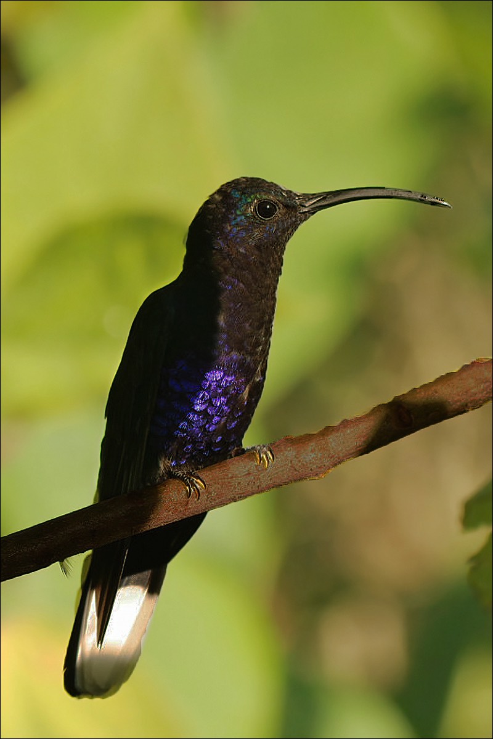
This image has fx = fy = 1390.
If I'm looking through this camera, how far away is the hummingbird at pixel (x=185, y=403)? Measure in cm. Seen from the camera, the hummingbird at pixel (x=185, y=403) lies at a depth of 26.9 cm.
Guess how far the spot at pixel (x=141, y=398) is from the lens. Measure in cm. Measured from the camera, the spot at pixel (x=141, y=398) is 25.9 cm away.
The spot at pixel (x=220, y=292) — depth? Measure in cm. In camera coordinates, the spot at pixel (x=220, y=292) has a depth of 26.7 cm.
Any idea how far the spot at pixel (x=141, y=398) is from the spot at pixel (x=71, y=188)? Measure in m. The spot at pixel (x=141, y=398) and the spot at pixel (x=71, y=188) are 0.056 m apart.
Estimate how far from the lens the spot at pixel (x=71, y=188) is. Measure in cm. Along the camera's viewing axis, the spot at pixel (x=71, y=188) is 29.1 cm out.
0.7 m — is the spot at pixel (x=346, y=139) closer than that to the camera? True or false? true
